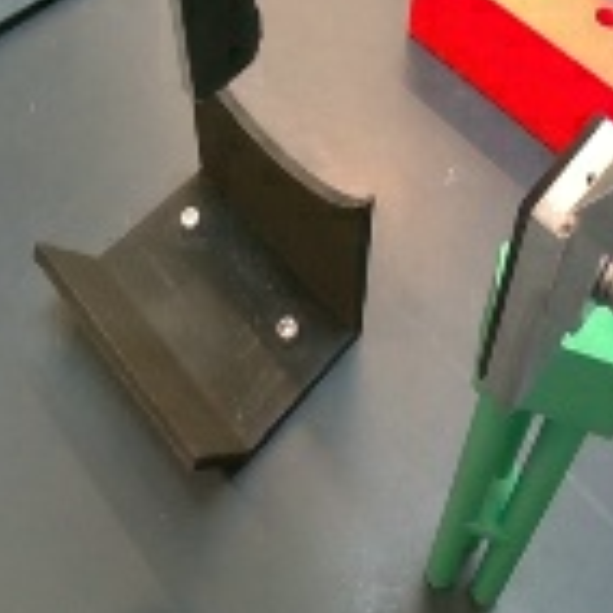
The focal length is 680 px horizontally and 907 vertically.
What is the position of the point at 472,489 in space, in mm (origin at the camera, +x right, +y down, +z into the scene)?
(57, 47, 229)

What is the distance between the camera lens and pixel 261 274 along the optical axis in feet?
1.153

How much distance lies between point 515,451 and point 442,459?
81 mm

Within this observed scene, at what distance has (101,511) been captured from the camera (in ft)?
0.985

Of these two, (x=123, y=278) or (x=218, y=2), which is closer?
(x=218, y=2)

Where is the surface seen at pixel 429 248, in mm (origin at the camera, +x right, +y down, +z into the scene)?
(68, -24, 368)

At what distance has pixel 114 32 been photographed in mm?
450

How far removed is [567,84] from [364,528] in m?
0.221

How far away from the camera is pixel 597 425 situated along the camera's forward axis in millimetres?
174

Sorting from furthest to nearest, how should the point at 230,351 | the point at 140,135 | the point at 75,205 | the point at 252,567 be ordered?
the point at 140,135 > the point at 75,205 > the point at 230,351 > the point at 252,567

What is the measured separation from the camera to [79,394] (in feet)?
1.071

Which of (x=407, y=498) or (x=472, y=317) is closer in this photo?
(x=407, y=498)

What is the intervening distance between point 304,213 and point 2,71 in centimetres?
23.6

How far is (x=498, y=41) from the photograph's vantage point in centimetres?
39.8

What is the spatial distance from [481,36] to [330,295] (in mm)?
167

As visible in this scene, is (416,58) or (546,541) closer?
(546,541)

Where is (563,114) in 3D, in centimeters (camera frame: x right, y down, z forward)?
(14.8, -8.3, 38.6)

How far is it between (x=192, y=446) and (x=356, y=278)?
0.095 metres

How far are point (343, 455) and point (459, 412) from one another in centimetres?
5.9

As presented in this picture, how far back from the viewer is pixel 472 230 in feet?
1.229

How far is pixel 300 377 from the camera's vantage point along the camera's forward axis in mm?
323

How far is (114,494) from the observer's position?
0.304m

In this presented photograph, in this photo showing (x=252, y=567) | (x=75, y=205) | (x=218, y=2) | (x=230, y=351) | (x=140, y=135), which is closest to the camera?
(x=218, y=2)
